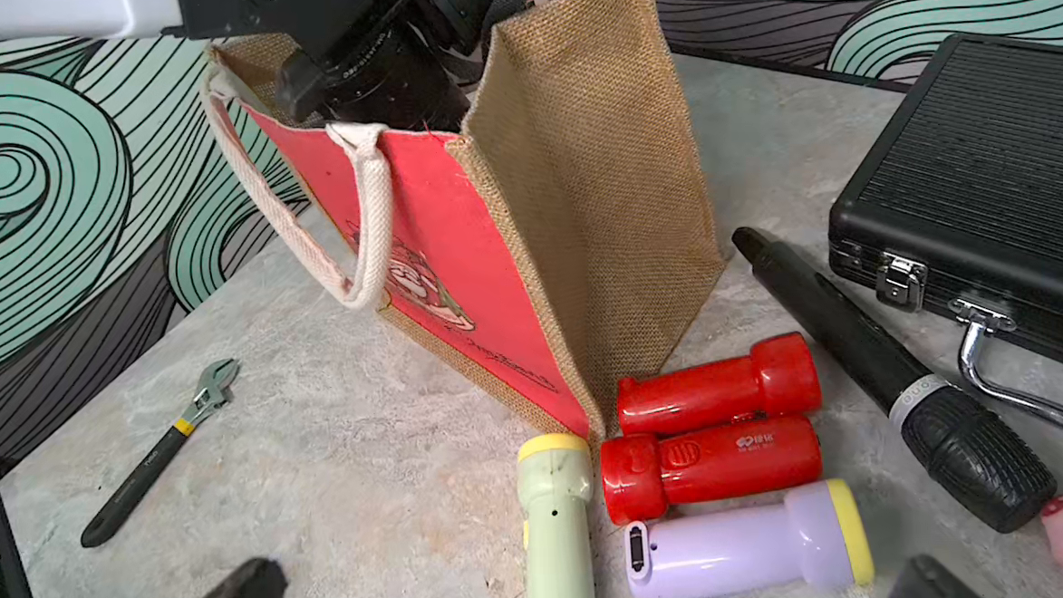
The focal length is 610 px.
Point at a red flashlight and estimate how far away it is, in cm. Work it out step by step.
Location: (753, 457)
Edge pixels: (601, 483), (819, 449)
Size in the image = sqrt((819 - 601)^2 + (483 - 449)^2) = 221 px
True size: about 12.3 cm
Depth = focal length * true size / size in the image = 610 * 12.3 / 221 = 34.0 cm
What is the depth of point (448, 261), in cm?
31.8
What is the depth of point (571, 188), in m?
0.356
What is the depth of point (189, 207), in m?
0.634
